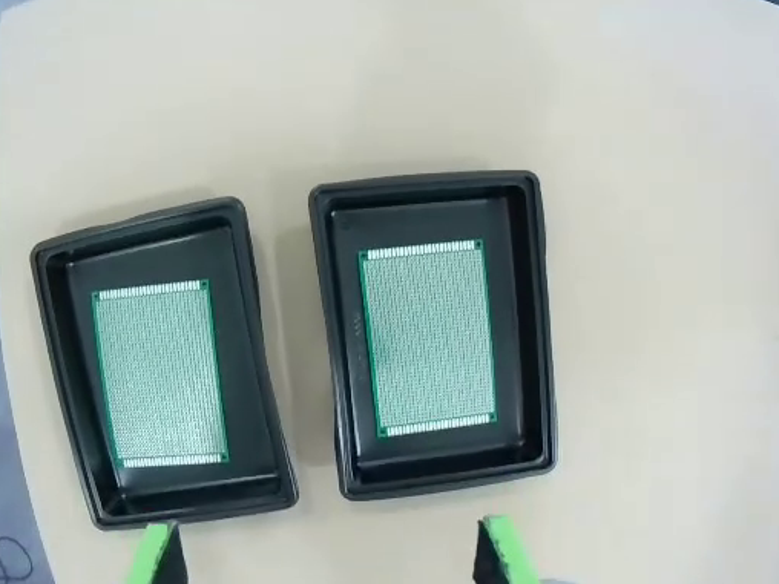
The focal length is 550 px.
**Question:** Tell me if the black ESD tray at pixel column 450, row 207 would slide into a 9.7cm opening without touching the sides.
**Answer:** No.

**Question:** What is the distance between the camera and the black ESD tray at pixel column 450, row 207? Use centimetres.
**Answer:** I'd estimate 33.0cm.

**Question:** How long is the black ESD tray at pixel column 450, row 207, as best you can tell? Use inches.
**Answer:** Approximately 7.6in.

